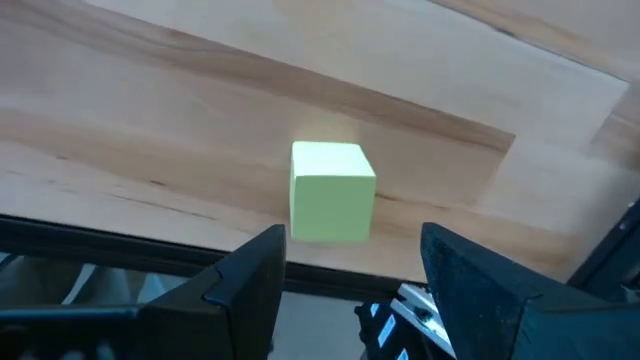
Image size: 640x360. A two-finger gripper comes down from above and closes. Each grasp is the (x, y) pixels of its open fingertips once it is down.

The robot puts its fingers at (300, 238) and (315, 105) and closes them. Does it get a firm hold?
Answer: Yes

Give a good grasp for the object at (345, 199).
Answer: [[264, 180], [384, 178]]

